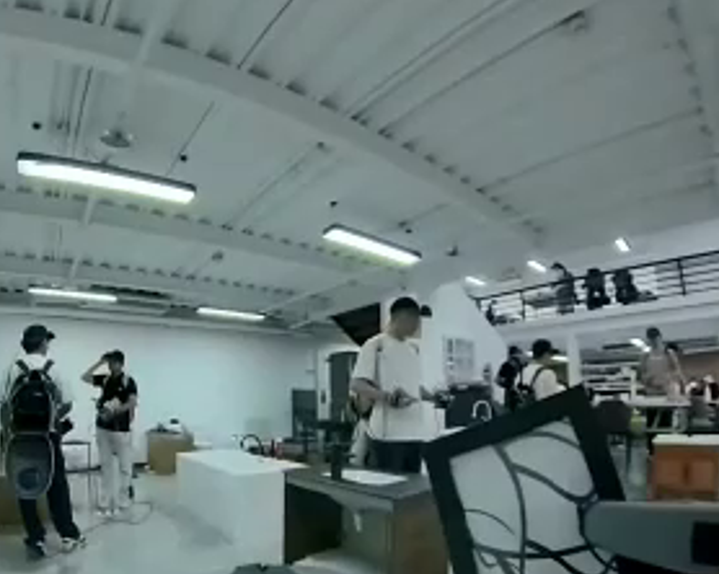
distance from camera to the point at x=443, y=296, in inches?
206.5 inches

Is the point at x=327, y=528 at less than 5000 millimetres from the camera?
yes

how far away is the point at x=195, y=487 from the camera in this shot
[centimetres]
321.2 centimetres

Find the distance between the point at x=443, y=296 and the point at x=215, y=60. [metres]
3.981 metres

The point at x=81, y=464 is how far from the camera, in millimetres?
3327 millimetres

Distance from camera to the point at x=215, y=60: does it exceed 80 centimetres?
yes

